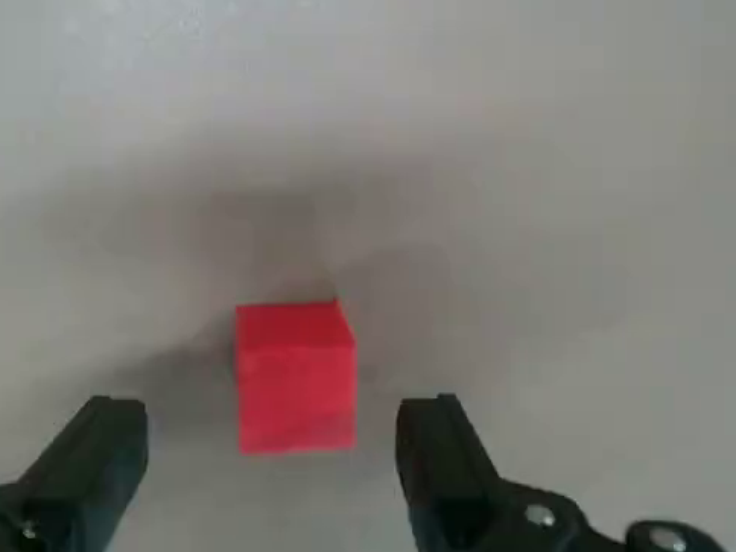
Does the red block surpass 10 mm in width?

Yes.

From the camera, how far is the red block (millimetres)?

167

